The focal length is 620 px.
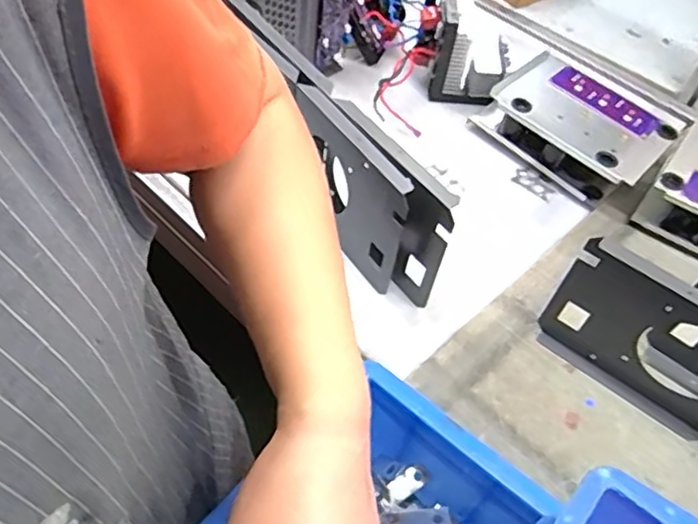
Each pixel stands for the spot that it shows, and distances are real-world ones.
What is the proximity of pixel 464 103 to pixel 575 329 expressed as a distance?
14.81 inches

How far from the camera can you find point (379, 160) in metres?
0.575

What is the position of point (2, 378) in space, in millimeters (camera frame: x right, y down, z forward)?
(-114, 38, 197)

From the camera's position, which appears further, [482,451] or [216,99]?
[482,451]

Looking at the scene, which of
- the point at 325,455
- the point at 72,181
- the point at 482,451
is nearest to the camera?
the point at 72,181

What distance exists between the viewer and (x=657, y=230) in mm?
748

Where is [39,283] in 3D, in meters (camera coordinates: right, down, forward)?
(-0.104, 0.007, 0.203)

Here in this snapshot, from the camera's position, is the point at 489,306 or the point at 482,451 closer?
the point at 482,451

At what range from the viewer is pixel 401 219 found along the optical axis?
572mm

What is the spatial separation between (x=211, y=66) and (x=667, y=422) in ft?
1.789

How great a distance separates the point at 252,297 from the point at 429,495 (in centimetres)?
25.7

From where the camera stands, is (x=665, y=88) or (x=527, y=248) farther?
(x=665, y=88)

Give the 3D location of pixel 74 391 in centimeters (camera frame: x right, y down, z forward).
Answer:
(-10.3, 4.8, 22.4)

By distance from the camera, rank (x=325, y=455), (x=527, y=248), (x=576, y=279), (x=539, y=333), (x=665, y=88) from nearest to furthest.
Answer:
(x=325, y=455), (x=576, y=279), (x=539, y=333), (x=527, y=248), (x=665, y=88)

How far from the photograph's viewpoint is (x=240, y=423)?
66.8 cm

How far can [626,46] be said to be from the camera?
98.4 centimetres

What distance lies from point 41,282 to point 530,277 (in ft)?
1.912

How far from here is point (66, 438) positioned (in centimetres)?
23.0

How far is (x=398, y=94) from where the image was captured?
34.85 inches

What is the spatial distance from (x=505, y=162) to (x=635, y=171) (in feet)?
0.489

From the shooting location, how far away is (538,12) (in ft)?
3.344

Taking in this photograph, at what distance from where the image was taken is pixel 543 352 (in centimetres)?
64.6

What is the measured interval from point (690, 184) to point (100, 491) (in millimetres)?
691
